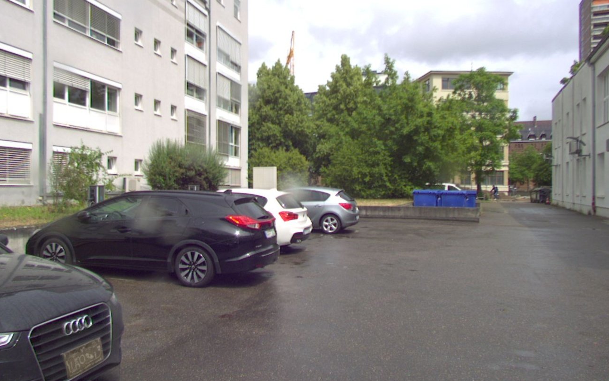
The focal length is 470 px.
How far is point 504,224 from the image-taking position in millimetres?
20994

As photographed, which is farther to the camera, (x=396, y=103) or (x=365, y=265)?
(x=396, y=103)

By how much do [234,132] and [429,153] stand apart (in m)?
13.7

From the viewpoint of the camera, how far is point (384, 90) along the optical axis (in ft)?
99.3

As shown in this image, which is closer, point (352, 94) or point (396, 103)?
point (396, 103)

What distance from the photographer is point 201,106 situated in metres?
28.7

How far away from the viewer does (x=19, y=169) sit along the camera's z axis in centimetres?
1827

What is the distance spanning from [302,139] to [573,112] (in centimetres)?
2162

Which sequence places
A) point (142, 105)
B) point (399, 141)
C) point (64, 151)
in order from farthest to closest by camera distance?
point (399, 141) → point (142, 105) → point (64, 151)

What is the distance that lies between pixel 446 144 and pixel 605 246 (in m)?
18.5

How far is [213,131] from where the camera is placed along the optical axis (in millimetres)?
30202

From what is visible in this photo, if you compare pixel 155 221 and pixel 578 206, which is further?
pixel 578 206

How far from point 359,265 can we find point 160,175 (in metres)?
10.4

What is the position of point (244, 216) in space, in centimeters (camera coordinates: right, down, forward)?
(-91, 38, 705)

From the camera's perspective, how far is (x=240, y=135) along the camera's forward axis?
3499 centimetres

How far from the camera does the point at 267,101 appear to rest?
1765 inches

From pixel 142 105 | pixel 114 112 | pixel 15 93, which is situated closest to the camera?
pixel 15 93

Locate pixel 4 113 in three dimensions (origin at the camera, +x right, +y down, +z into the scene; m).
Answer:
(-9.86, -2.46, 14.61)

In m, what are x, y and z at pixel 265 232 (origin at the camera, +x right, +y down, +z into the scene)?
(-0.62, 0.64, 7.31)

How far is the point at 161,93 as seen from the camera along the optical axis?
23.9m

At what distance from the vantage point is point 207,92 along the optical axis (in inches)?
1153

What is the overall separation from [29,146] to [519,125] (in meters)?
51.9

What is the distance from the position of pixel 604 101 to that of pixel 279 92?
26.5m
